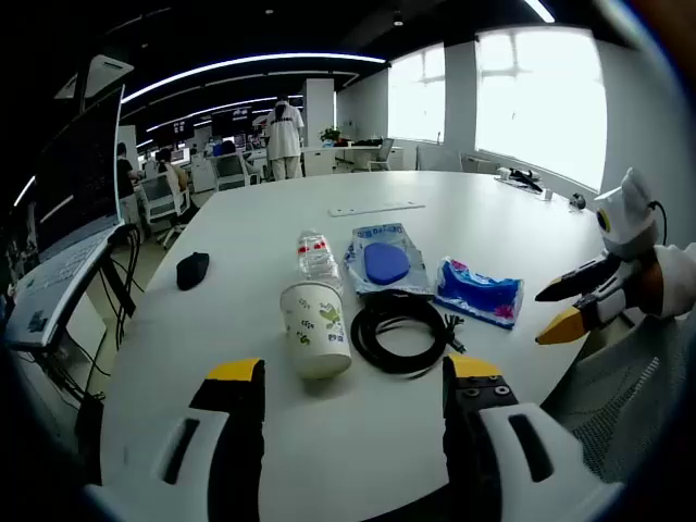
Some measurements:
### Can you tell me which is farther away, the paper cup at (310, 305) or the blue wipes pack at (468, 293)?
The blue wipes pack.

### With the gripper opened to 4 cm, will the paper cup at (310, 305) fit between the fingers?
No.

